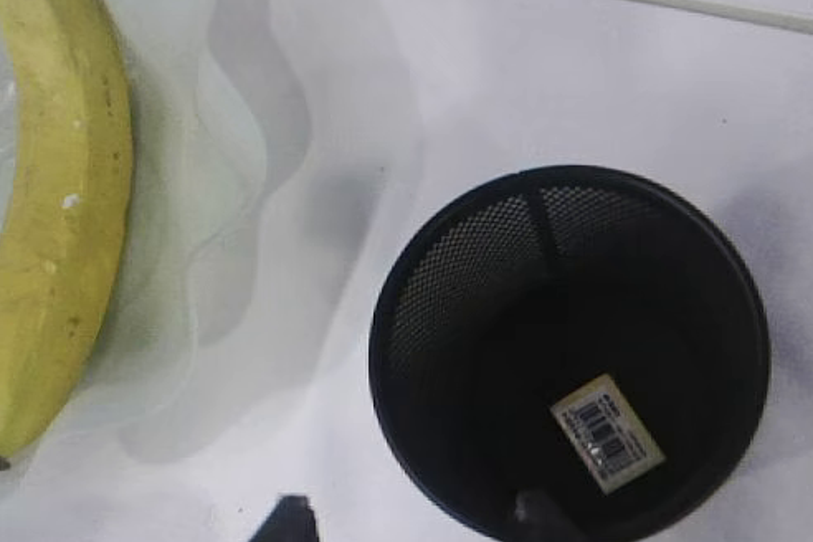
Along the approach direction, how far is the holder at (460, 280) past the fingertips? Tell me briefly.
Still 10.1cm.
What left-right shift would put the TCP in line with the holder at (460, 280)? Tell me briefly.
Just about 1.6cm to the right.
how much do we shift the wrist sideways to center the fingers on the barcode label at (607, 433)
Tell me briefly.
About 6.5cm to the right.
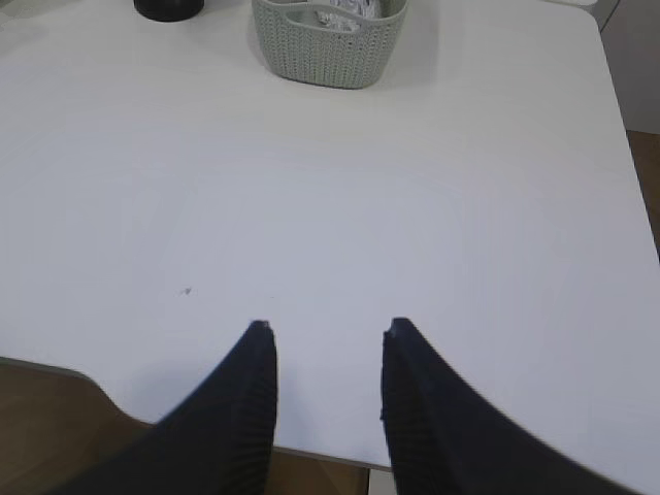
Along the approach direction, how far is the grey-green woven basket at (330, 46) past the fingertips? Tell me briefly.
Still 40.5cm.
What left-right shift would put the TCP in line with the grey-green woven basket at (330, 46)? Tell me briefly.
Just about 1.1cm to the right.
how much do we shift the wrist sideways to center the fingers on the crumpled waste paper at (350, 23)
Tell me briefly.
About 2.8cm to the right.
